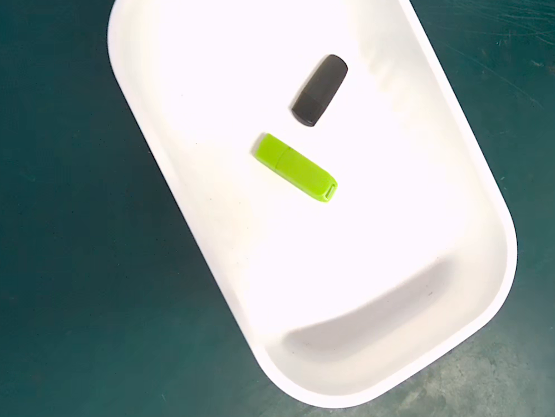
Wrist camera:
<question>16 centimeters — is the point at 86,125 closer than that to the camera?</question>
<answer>no</answer>
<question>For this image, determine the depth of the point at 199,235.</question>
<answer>About 19.5 centimeters from the camera.</answer>
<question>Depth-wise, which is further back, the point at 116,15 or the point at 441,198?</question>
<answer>That's the point at 441,198.</answer>
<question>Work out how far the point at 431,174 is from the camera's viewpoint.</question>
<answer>Somewhere near 24.1 centimeters.</answer>
